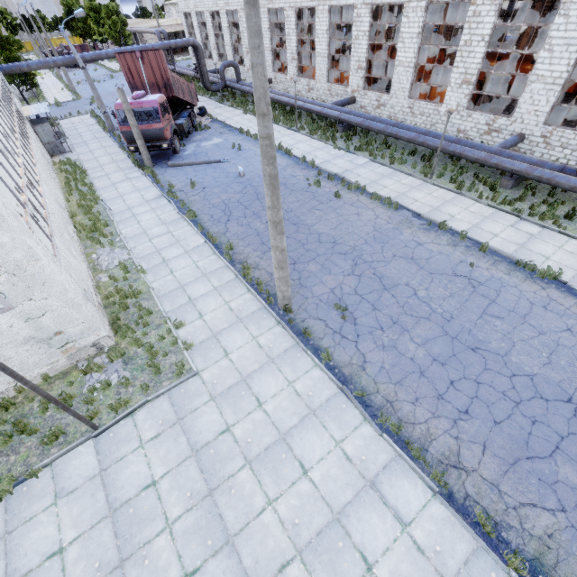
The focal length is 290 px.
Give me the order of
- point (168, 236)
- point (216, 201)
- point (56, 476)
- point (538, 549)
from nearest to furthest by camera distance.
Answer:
point (538, 549) → point (56, 476) → point (168, 236) → point (216, 201)

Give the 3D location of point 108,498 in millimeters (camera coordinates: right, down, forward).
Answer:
(-4167, 4856, 6684)

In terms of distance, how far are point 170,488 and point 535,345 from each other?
10.7 metres

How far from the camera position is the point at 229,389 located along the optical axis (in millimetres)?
8328

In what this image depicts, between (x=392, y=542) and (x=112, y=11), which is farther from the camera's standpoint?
(x=112, y=11)

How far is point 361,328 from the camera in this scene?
9.51 meters

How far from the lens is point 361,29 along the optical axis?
21.8 metres

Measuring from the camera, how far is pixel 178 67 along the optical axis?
43594 millimetres

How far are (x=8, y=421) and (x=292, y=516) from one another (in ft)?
27.1

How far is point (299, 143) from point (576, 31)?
14976 mm

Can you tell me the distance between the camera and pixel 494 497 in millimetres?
6227

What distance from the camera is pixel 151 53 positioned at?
1898 centimetres

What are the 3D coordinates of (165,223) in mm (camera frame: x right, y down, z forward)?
(-6352, -3374, 14891)

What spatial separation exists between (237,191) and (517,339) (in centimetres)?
1464

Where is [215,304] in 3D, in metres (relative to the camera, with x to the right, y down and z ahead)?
(-2.69, 0.59, 10.70)

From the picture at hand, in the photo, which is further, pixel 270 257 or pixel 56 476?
pixel 270 257

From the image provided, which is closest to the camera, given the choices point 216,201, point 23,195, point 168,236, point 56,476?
point 56,476

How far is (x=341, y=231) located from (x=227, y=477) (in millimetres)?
10435

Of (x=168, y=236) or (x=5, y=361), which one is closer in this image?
(x=5, y=361)

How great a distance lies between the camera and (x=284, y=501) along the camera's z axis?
6414 mm

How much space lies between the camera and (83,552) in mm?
6043

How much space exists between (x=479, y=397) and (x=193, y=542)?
302 inches

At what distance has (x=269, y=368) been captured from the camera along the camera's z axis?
344 inches
